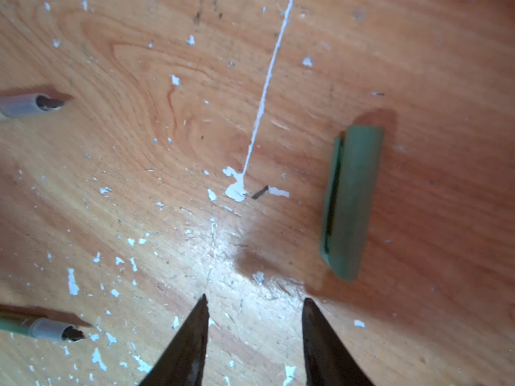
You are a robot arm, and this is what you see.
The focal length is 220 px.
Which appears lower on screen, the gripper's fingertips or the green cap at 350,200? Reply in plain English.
In the shot, the gripper's fingertips appear lower than the green cap at 350,200.

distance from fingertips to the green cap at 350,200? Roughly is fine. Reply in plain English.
It's 0.06 meters.

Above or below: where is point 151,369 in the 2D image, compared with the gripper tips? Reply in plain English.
Point 151,369 appears below the gripper tips in the 2D image.

